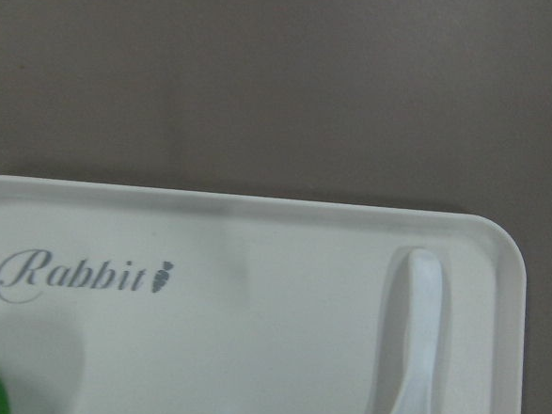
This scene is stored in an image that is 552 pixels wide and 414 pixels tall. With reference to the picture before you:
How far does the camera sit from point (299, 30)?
0.24m

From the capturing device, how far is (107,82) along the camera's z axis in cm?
23.1

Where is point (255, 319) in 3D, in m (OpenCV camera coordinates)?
(-0.011, 0.059, 0.232)

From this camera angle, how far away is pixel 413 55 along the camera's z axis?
0.25 m

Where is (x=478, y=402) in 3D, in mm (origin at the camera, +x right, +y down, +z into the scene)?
(111, 107, 241)

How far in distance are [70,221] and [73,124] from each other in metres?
0.05

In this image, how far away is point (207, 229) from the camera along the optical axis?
23.1 centimetres

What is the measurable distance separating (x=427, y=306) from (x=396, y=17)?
16.5 centimetres

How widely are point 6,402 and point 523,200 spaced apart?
288 millimetres

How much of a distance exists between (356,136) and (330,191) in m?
0.03

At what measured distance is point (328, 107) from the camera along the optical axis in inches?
9.61

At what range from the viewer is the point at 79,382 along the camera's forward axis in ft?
0.72

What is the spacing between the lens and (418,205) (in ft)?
0.81

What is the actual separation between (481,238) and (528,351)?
0.07m

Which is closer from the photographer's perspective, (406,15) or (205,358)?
(205,358)

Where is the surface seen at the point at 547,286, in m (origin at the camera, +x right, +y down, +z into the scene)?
(0.157, 0.046, 0.254)

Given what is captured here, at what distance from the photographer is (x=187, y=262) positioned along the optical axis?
229 millimetres

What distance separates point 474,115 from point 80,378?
0.26 meters

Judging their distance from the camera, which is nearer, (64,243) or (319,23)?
(64,243)

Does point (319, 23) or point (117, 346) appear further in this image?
point (319, 23)

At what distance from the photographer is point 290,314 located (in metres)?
0.23
